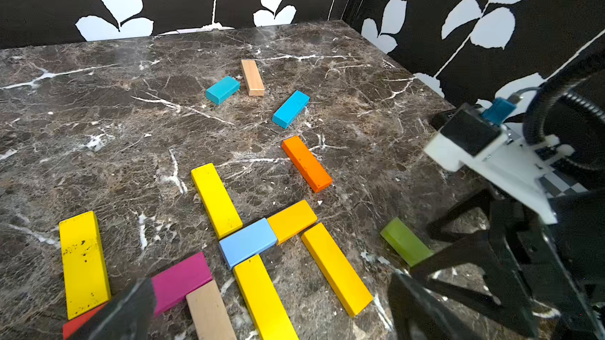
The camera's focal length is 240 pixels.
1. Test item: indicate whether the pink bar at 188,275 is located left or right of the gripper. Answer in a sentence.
For the pink bar at 188,275, it's left.
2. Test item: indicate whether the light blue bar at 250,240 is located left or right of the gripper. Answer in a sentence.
For the light blue bar at 250,240, it's left.
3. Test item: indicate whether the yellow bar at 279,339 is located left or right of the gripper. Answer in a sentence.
For the yellow bar at 279,339, it's right.
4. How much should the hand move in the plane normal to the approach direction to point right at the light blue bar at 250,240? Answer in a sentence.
Move 19 mm left and 121 mm down.
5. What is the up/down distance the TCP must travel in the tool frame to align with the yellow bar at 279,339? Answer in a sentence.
Move 158 mm down.
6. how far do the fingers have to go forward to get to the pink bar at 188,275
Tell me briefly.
97 mm ahead.
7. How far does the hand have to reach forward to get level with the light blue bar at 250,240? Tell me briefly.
Approximately 136 mm.
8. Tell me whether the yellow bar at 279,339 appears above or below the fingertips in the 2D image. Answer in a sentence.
The yellow bar at 279,339 appears below the fingertips in the 2D image.
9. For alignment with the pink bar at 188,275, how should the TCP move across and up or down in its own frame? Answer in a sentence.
The gripper should go 78 mm left and 124 mm down.
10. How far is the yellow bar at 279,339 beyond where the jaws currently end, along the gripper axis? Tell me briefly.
About 61 mm.
